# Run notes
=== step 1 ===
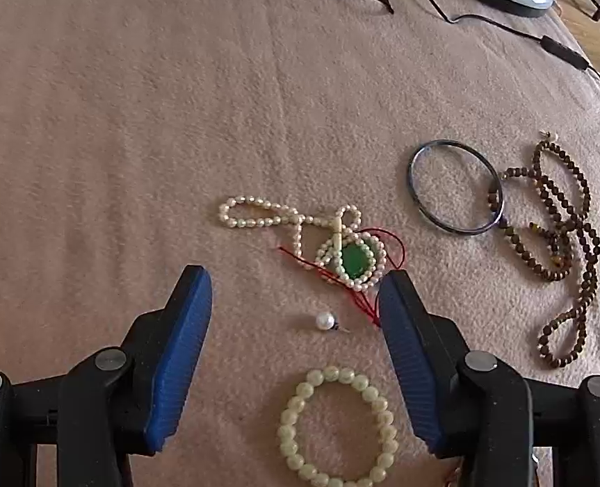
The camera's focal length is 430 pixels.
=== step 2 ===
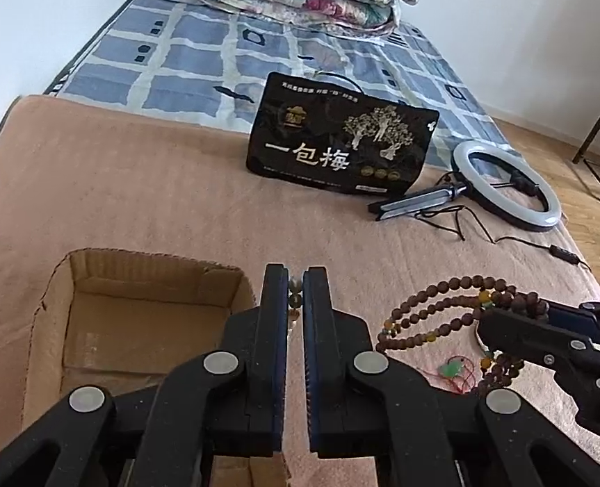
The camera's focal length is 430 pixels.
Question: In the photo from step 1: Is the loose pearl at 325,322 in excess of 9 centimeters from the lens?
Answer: Yes.

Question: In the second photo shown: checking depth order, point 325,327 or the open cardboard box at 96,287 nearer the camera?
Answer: Point 325,327.

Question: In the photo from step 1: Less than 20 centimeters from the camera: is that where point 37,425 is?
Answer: Yes.

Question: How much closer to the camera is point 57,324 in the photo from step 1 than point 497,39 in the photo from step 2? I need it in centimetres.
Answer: 142.9 centimeters.

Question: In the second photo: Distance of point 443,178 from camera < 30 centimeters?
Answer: No.

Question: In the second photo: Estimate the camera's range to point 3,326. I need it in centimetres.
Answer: About 31.5 centimeters.

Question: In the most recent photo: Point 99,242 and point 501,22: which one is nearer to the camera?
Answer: Point 99,242.

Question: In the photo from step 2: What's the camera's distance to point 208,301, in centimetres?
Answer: About 40.2 centimeters.

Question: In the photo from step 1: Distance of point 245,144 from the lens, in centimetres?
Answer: About 23.5 centimeters.

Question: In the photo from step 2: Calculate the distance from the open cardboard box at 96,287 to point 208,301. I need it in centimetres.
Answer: About 10.7 centimeters.

